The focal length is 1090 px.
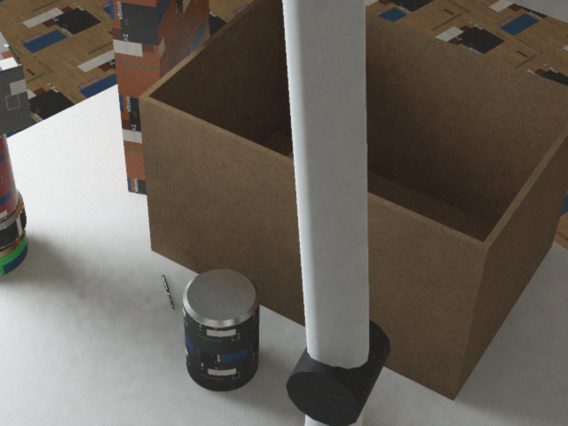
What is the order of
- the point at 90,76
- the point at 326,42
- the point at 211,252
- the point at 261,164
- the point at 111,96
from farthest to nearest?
the point at 90,76, the point at 111,96, the point at 211,252, the point at 261,164, the point at 326,42

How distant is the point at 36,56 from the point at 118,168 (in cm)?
155.0

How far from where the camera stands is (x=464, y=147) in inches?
48.52

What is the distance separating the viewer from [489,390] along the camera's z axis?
1.110 meters

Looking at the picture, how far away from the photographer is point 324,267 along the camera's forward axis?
30.59 inches

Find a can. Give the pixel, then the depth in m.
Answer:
[222,329], 1.026 m

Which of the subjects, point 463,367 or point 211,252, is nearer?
point 463,367

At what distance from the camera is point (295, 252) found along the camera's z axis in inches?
43.12

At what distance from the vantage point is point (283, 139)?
1.377m

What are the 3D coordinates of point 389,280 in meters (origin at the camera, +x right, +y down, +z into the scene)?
(0.101, 0.065, 1.042)

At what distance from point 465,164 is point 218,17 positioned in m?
1.790

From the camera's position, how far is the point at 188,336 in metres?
1.061

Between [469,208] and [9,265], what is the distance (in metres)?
0.531

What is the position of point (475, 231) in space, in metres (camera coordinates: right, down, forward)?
(0.223, 0.021, 1.269)

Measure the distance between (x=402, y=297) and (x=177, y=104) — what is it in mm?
314

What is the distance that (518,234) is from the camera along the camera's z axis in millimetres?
1045

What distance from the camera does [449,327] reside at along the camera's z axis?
103.4cm

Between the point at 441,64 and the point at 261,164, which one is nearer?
the point at 261,164
